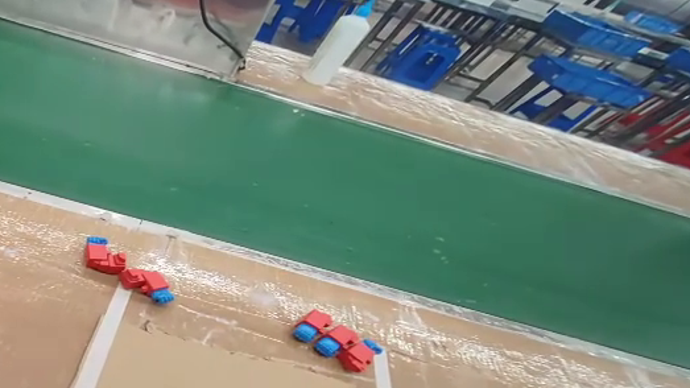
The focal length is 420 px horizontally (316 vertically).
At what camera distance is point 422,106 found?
1.374m

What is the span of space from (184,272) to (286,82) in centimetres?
81.5

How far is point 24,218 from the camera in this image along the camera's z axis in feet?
1.180

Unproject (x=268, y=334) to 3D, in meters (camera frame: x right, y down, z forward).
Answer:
(-0.055, 0.172, 0.406)

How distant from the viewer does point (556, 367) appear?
61.5 centimetres

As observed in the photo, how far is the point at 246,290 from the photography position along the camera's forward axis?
1.451 ft

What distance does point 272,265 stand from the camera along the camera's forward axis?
0.508 metres

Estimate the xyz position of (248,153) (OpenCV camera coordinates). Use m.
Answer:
(-0.144, -0.095, 0.756)

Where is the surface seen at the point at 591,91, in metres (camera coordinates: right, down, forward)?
(1.375, -0.770, 4.154)

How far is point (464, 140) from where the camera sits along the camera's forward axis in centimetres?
124.3

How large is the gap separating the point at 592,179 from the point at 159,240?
116.9 cm

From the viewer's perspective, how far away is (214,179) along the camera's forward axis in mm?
645

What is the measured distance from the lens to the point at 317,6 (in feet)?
15.715

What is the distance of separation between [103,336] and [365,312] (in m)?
0.306

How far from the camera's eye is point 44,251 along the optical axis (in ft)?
1.101
